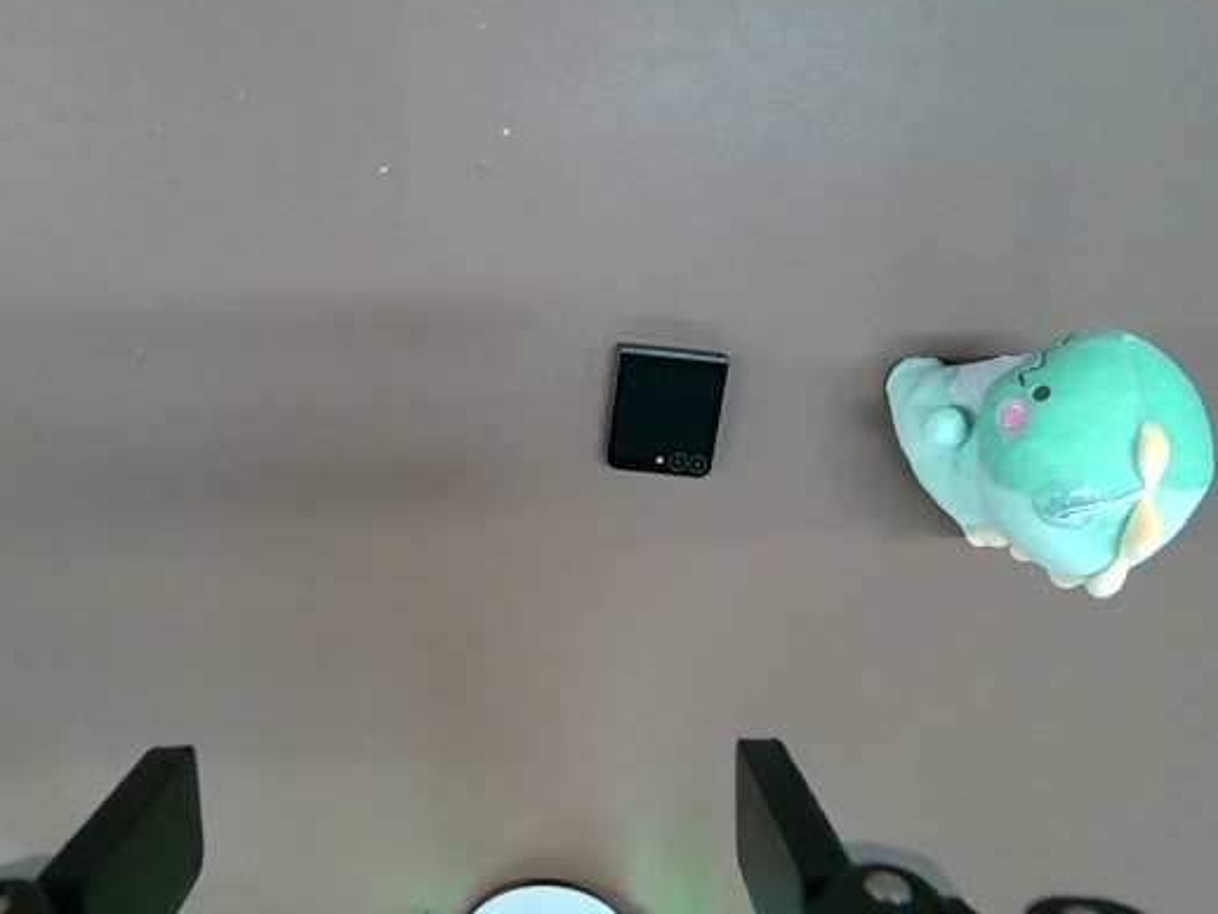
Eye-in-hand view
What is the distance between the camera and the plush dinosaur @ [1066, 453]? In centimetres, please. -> The depth is 43.6 centimetres.
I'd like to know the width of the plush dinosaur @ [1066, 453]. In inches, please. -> Looks like 6.0 inches.
